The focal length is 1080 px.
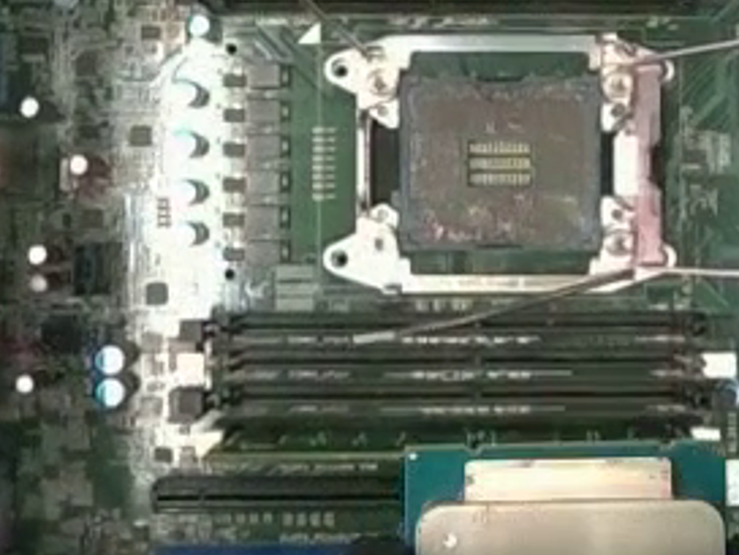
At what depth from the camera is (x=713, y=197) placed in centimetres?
31.2

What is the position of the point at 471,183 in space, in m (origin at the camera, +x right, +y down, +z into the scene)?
(0.030, -0.028, 0.316)

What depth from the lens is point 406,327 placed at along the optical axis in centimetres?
32.3

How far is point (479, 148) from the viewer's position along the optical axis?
0.315m

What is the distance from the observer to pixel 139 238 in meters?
0.330

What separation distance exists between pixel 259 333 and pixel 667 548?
196 mm

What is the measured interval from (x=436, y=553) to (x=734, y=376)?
18.5 cm

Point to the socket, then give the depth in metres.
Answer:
(501,170), 0.314 metres

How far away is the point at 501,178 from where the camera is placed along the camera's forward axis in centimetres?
31.4

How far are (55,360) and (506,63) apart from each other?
159 millimetres

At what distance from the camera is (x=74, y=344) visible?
33.3cm

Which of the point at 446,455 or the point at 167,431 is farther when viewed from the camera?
the point at 167,431

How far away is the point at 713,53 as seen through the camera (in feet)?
1.014

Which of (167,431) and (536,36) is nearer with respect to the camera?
(536,36)

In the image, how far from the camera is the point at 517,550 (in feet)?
0.481

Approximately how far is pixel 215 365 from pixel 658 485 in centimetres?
18.8

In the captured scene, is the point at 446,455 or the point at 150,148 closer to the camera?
the point at 446,455

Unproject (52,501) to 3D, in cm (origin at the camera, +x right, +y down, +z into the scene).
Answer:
(-9.2, 6.5, 33.8)
